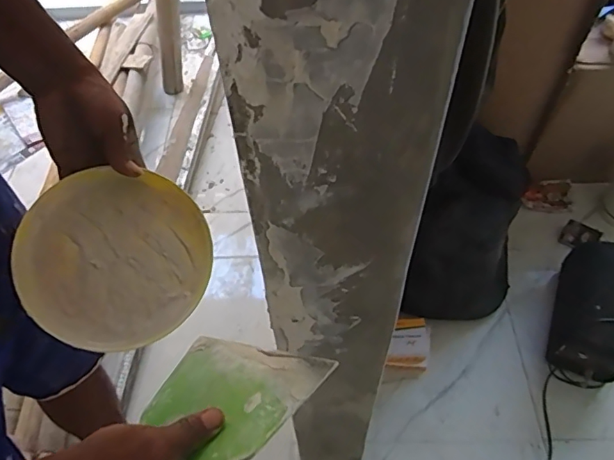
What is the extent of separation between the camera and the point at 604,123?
131.6 centimetres

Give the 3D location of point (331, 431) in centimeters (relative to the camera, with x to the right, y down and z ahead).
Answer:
(3.9, 32.1, 78.5)

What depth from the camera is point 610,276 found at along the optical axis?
1128 mm

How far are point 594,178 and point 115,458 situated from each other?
59.87 inches

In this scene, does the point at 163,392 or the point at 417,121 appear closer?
the point at 417,121

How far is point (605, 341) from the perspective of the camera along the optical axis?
1095 millimetres

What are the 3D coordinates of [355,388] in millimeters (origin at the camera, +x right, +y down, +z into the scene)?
(64, 207, 645)

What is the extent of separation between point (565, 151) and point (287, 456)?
109.9cm

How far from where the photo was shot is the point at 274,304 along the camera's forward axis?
0.45 m

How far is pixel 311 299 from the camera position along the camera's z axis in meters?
0.44

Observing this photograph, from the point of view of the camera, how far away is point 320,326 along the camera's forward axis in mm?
487

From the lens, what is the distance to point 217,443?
0.37m

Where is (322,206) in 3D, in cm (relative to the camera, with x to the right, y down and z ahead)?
(1.0, -1.7, 33.8)

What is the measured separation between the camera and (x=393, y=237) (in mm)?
374

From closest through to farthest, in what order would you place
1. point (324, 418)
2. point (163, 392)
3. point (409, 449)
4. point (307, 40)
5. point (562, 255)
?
point (307, 40) < point (163, 392) < point (324, 418) < point (409, 449) < point (562, 255)

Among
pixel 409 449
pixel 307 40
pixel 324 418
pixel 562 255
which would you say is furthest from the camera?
pixel 562 255

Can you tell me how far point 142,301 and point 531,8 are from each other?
3.145 ft

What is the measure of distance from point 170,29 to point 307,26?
1.58 m

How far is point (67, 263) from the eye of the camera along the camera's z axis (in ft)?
1.54

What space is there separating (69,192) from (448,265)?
85.7 cm

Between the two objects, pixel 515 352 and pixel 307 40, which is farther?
pixel 515 352

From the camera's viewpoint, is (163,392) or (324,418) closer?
(163,392)

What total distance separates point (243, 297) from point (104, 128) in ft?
2.89
